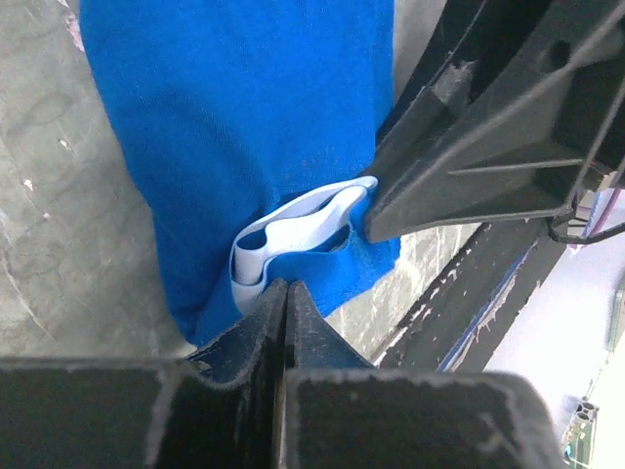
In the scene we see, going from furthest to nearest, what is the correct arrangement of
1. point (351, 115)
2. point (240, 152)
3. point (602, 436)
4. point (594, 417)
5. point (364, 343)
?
point (602, 436) > point (594, 417) > point (364, 343) > point (351, 115) > point (240, 152)

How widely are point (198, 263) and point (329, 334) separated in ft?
0.188

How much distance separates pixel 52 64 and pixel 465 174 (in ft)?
0.423

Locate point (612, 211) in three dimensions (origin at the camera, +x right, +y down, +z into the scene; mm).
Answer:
(373, -29, 525)

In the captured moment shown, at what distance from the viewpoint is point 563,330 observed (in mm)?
498

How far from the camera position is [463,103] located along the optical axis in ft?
0.539

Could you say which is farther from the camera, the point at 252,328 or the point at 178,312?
the point at 178,312

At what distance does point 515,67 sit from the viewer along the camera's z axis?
0.429ft

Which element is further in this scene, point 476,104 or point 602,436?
point 602,436

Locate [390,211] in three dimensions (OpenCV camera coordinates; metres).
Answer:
(0.027, -0.008, 0.148)

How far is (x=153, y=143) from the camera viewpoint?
0.386 feet

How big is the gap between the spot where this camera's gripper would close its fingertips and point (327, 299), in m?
0.017

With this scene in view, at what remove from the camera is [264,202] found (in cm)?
13.8

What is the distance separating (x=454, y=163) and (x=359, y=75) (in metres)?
0.045

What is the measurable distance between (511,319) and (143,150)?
1.103ft

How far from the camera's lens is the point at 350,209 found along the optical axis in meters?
0.156

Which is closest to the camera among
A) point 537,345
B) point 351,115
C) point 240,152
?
point 240,152

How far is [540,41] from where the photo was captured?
126mm

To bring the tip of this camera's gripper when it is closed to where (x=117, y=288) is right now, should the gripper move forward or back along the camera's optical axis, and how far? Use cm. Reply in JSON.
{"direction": "back", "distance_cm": 2.1}

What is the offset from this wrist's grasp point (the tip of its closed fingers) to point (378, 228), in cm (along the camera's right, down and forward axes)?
(3.2, -2.1, 0.2)

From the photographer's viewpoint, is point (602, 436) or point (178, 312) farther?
point (602, 436)

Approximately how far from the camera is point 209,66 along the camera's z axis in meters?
0.120

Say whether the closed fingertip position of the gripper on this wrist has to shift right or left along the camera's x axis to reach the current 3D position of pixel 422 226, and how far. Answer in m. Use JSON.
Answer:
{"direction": "right", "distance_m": 0.049}

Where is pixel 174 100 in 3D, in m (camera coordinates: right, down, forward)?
(-0.038, -0.037, 0.116)

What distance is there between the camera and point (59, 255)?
0.115 meters

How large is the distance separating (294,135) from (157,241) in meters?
0.056

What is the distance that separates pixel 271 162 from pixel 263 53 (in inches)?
1.31
